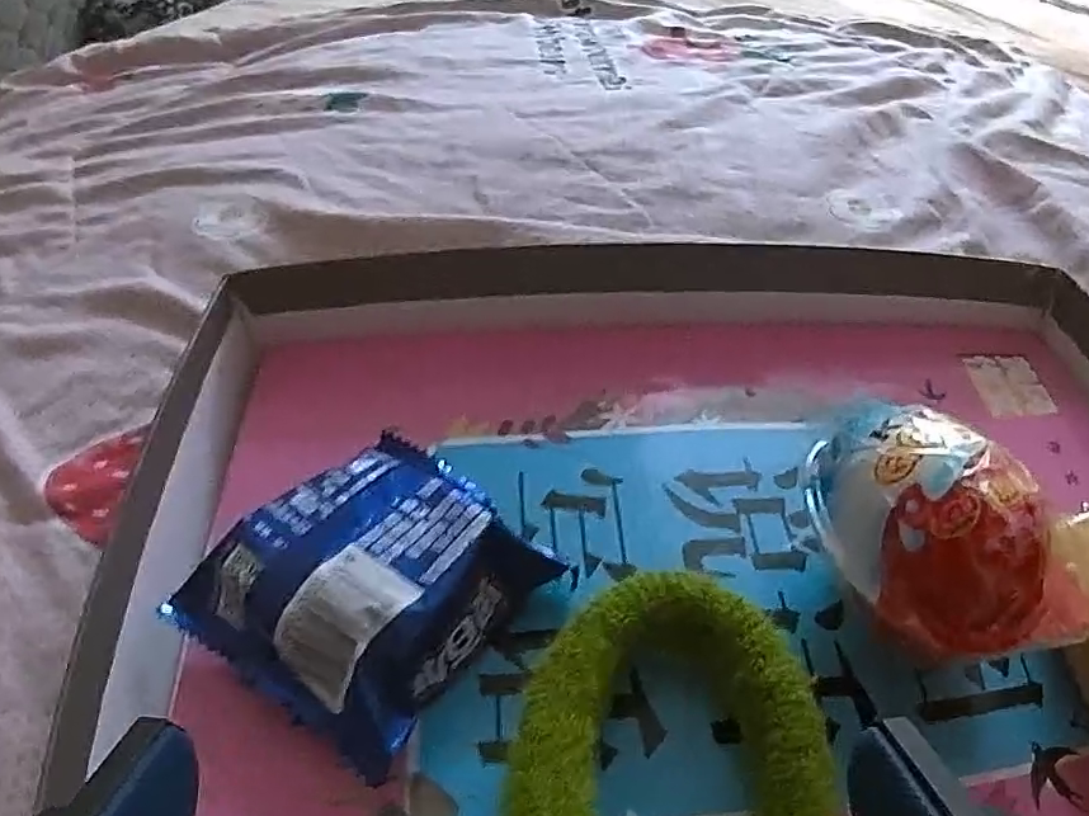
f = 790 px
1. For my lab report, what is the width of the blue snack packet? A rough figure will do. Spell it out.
fifty-nine millimetres
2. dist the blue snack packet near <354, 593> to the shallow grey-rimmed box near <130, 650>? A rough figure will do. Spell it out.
fifty-eight millimetres
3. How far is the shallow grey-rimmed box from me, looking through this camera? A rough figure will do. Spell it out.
one hundred sixty-two millimetres
